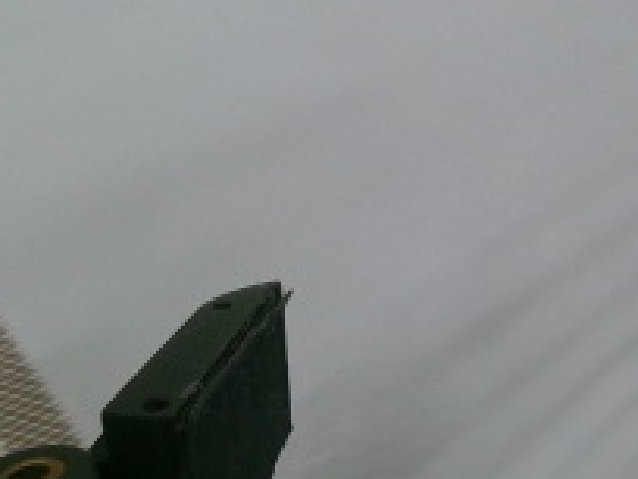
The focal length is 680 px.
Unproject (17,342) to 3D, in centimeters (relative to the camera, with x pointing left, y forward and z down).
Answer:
(6.3, 15.7, 2.2)

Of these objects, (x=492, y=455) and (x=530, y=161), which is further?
(x=530, y=161)

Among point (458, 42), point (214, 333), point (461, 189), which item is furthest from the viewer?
point (458, 42)

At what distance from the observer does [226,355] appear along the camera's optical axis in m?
0.084

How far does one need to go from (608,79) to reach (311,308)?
13.1cm

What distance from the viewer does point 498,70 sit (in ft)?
0.705

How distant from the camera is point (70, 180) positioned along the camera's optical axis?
0.597 ft

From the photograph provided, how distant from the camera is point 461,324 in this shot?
0.164m

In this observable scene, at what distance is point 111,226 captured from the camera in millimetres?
175

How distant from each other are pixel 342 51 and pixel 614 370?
0.124 metres

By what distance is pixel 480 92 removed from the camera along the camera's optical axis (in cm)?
20.9

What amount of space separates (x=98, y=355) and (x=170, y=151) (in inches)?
2.29

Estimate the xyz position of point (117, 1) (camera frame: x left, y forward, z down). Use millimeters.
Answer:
(57, 219, -69)

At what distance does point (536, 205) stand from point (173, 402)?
0.456 ft

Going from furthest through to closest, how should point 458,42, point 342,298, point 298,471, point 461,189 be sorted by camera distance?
point 458,42 → point 461,189 → point 342,298 → point 298,471

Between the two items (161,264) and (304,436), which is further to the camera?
(161,264)

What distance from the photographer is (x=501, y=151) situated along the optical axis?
0.196m

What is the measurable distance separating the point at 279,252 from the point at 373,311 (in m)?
0.028

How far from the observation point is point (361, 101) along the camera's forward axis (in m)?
0.203

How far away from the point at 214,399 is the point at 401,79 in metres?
0.153

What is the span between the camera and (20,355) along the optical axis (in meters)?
0.155

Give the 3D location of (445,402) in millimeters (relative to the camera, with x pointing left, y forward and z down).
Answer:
(-29, 153, 38)
